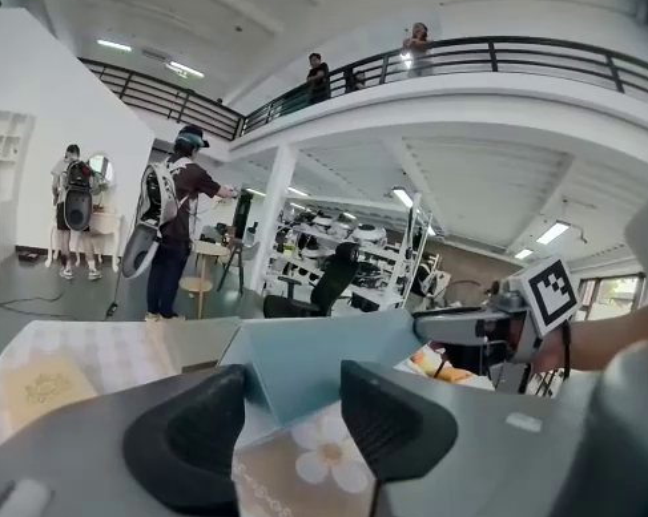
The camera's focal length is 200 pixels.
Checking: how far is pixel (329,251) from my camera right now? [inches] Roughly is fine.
106 in
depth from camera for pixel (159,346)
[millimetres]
386 mm
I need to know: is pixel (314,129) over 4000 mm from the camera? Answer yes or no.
no
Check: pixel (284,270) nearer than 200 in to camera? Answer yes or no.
yes
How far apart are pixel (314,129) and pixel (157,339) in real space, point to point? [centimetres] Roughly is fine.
279 cm
